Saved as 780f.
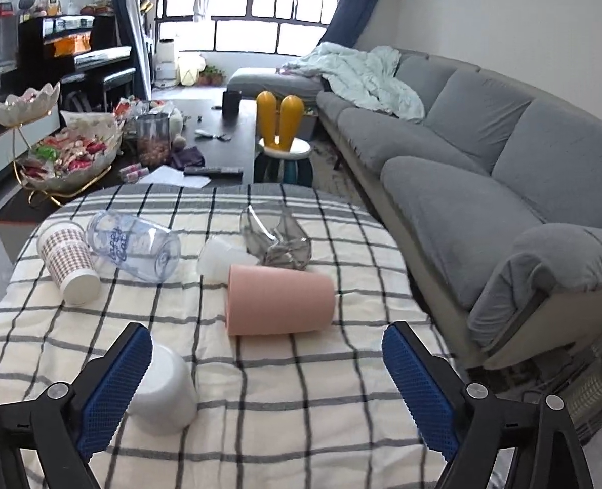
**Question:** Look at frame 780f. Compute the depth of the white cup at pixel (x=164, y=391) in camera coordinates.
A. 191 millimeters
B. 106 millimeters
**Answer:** A.

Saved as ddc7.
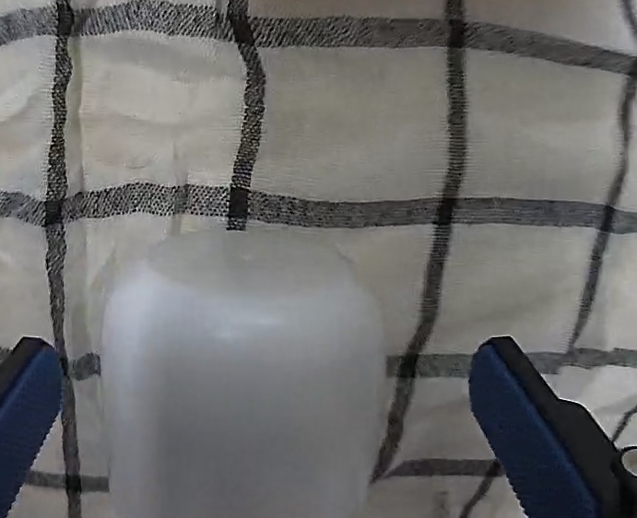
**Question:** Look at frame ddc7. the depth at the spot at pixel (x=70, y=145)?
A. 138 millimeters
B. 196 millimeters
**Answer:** A.

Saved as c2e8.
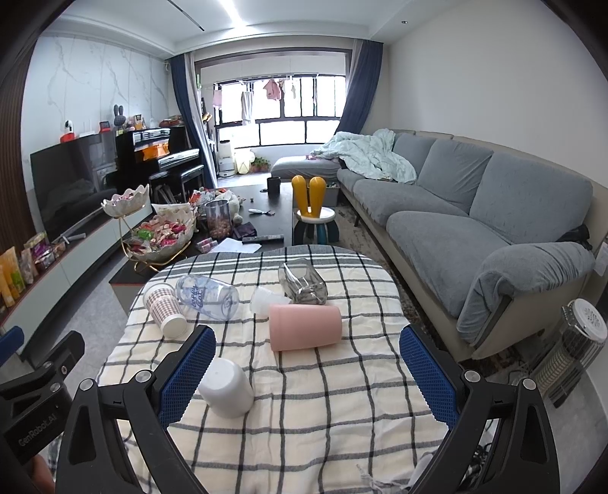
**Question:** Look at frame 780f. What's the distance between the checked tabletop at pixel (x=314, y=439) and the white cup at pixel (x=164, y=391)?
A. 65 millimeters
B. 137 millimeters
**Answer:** B.

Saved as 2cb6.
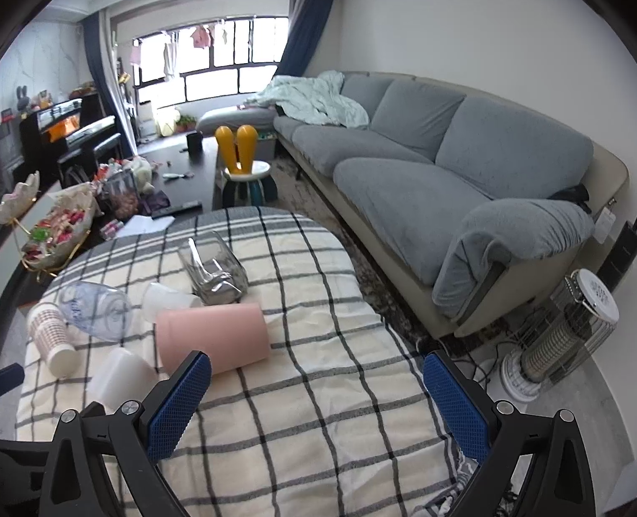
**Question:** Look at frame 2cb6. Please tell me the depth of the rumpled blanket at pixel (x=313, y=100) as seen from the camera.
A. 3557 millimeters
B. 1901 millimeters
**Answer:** B.

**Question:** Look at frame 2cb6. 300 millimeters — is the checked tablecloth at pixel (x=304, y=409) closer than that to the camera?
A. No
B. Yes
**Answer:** B.

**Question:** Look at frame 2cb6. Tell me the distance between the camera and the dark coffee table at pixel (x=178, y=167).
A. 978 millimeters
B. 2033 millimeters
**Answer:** A.

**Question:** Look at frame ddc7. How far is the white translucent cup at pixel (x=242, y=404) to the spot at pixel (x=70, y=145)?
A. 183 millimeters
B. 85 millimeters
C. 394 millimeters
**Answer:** B.

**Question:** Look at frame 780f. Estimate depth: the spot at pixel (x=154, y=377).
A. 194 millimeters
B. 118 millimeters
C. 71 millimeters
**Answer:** A.

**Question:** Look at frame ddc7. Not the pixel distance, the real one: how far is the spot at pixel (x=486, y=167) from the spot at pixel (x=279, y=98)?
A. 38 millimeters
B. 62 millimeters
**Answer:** B.

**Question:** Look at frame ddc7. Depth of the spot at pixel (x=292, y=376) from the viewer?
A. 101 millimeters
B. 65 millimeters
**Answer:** A.

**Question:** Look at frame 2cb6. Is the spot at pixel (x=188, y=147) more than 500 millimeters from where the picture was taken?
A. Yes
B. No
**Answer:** A.

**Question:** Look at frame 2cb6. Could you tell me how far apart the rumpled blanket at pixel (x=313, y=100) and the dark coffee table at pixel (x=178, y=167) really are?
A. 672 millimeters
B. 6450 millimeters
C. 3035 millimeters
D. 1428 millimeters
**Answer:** D.

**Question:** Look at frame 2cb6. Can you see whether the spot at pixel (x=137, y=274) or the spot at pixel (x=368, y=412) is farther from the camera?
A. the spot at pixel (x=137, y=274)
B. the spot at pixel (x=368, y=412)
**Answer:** A.

